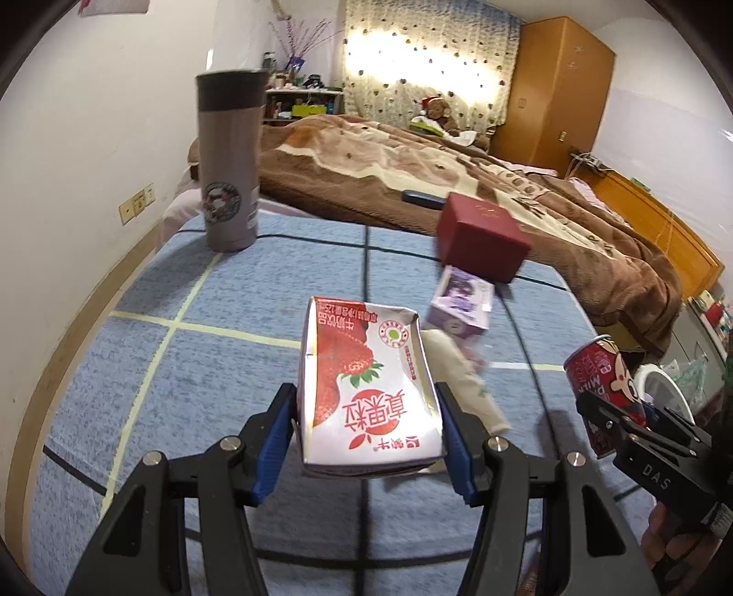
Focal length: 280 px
Q: Let me know the depth of the blue checked tablecloth at (183, 366). In cm, please.
A: Approx. 17.8 cm
Q: Let me know the depth of the spot at pixel (478, 203). In cm, please.
A: Approx. 32.9 cm
Q: Let me know the depth of the spot at pixel (442, 129). In cm, please.
A: Approx. 194.5 cm
Q: Let me know the depth of the spot at pixel (251, 95). In cm, please.
A: Approx. 18.0 cm
Q: Let me know the depth of the spot at pixel (535, 521). In cm, please.
A: Approx. 13.0 cm
Q: Let me know the depth of the spot at pixel (250, 485). In cm, please.
A: Approx. 6.1 cm
Q: Camera-to-spot at pixel (262, 376) range? In cm, please.
A: Approx. 18.9 cm
Q: Estimate how far from the lens the spot at pixel (373, 114) is. In cm, please.
A: Approx. 201.3 cm
